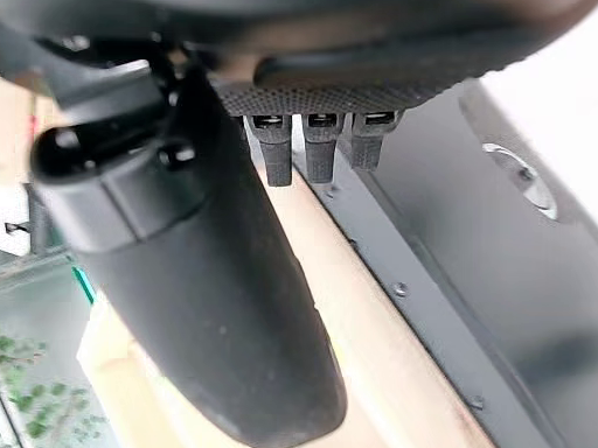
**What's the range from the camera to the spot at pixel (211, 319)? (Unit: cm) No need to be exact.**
7

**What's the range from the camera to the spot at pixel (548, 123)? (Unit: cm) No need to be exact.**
48

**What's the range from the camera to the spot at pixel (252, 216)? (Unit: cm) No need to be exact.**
7

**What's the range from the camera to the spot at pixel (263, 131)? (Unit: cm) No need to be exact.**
12

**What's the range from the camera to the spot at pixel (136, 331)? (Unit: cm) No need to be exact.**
7

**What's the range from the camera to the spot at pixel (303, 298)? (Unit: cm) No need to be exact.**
9

